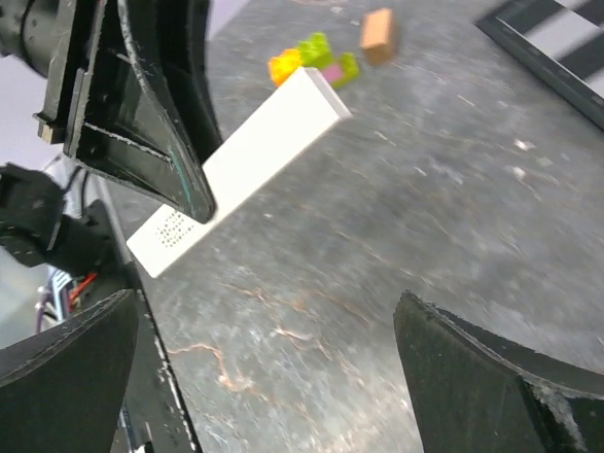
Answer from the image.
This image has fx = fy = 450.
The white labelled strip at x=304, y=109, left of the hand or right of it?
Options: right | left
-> right
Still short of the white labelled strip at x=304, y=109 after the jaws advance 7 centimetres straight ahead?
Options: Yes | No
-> Yes
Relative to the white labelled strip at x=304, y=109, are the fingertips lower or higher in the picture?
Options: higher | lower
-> lower
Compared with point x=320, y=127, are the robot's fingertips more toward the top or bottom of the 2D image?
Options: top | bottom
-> bottom
